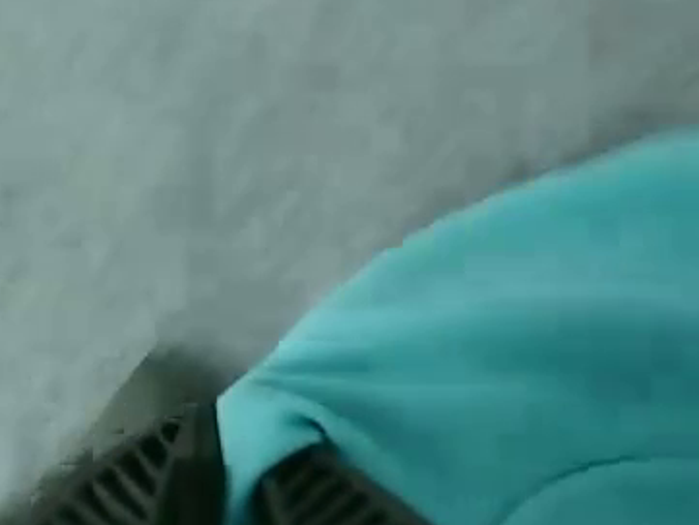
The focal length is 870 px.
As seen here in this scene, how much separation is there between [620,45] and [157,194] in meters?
0.15

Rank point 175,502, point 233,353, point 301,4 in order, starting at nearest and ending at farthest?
point 175,502 < point 233,353 < point 301,4

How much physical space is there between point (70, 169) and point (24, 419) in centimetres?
8.5

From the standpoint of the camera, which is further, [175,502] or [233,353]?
[233,353]

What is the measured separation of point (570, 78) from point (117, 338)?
15.8 centimetres

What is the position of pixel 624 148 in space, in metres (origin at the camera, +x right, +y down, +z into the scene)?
(0.078, -0.032, 0.258)

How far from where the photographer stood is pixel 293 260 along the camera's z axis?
26.4cm

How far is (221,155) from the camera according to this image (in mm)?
283

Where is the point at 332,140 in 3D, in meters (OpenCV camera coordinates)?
(-0.006, -0.038, 0.277)

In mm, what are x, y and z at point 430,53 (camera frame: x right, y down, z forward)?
(26, -66, 282)

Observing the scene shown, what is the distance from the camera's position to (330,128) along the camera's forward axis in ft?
0.92

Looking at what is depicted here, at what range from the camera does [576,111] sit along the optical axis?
265 millimetres

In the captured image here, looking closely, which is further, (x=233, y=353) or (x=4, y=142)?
(x=4, y=142)

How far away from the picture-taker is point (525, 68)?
273 millimetres

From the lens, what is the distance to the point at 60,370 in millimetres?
266

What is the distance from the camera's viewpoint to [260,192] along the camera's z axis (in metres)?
0.28

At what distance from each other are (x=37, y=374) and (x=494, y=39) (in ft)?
0.58

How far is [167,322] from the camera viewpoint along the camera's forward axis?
26.5cm

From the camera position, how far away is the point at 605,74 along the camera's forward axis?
267 mm

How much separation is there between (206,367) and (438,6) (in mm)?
137

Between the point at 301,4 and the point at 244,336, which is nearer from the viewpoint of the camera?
the point at 244,336

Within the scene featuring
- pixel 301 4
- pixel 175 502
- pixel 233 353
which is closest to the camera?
pixel 175 502

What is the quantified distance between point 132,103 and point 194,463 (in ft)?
0.68
